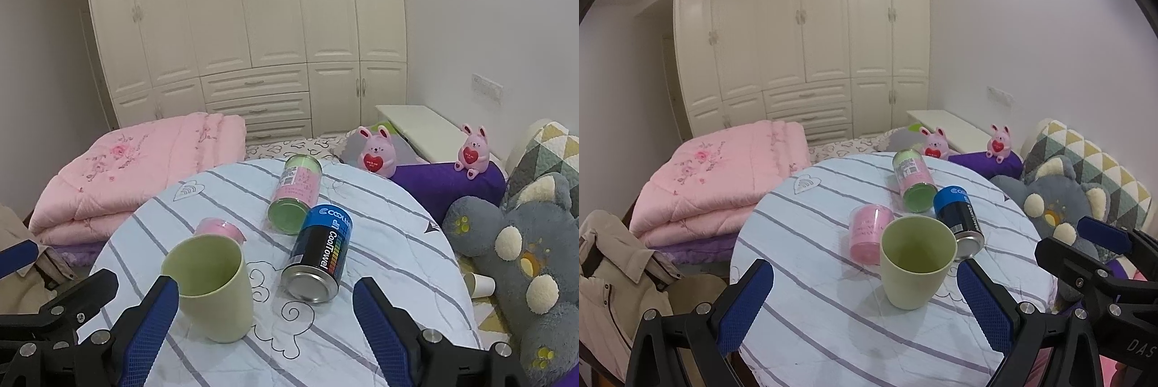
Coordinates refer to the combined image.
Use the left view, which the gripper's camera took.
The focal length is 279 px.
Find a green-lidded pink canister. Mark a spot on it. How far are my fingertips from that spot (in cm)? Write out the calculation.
Where the fingertips would meet: at (266, 286), depth: about 12.9 cm
Green-lidded pink canister: at (297, 193), depth: about 38.1 cm
Ahead = object depth - fingertip depth = 38.1 - 12.9 = 25.2 cm
Right of the fingertips: about 4.4 cm
Down from the fingertips: about -5.8 cm
Total distance = sqrt(ahead^2 + right^2 + down^2) = sqrt(25.2^2 + 4.4^2 + (-5.8)^2) = 26.2 cm
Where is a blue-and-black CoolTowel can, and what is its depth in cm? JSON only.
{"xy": [319, 256], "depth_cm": 28.5}
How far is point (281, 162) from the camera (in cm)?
59.2
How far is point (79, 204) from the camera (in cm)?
90.9
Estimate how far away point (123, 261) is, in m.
0.400
